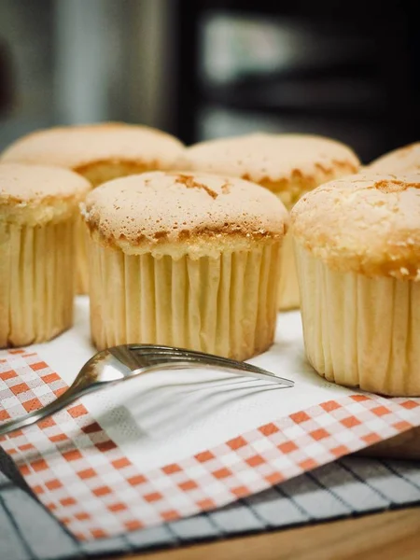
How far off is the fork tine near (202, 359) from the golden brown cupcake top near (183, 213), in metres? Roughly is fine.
It's about 0.05 metres.

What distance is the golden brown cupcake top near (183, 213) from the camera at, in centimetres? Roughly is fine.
That's 32 centimetres.

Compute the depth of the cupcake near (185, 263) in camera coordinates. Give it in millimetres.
The cupcake near (185, 263) sits about 322 millimetres away.

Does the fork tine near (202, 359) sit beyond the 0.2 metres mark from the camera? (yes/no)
Yes.

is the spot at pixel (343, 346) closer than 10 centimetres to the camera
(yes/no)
No.

